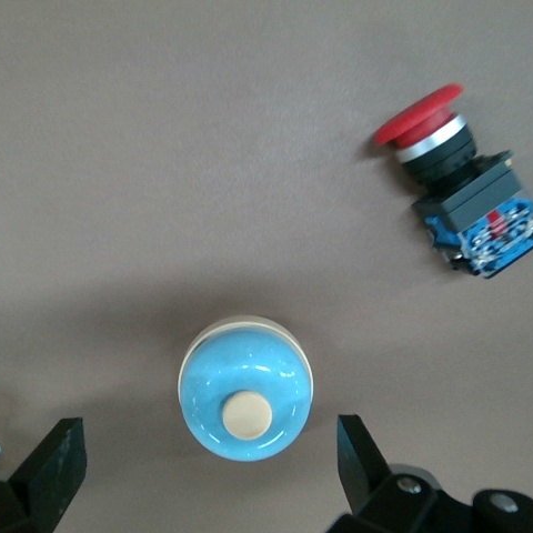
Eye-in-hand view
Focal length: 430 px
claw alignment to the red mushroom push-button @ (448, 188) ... right by 10.0 cm and up by 9.1 cm
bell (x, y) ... (247, 401)
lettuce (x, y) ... can't see any lettuce
